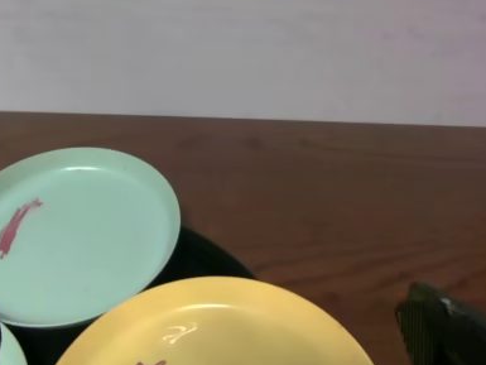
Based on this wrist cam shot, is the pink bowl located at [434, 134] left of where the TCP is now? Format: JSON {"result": null}
